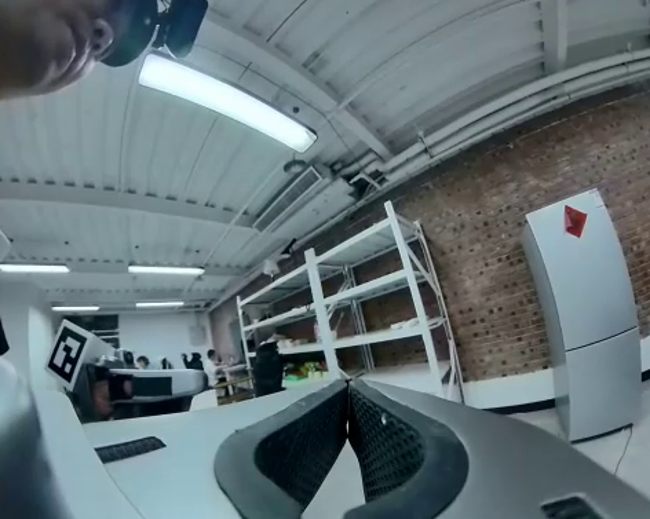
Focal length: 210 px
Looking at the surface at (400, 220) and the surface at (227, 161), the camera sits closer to the surface at (400, 220).
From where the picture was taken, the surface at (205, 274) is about 4.17 m away.
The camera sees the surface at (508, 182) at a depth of 1.44 m.
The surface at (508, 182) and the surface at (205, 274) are 5.10 m apart.
